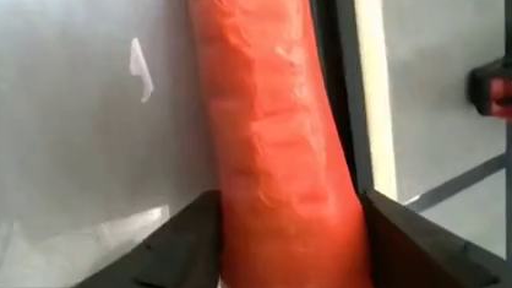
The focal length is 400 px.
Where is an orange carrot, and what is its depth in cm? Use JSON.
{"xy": [267, 103], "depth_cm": 9.3}
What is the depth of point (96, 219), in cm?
12.1
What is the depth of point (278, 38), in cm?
9.6
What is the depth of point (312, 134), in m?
0.09
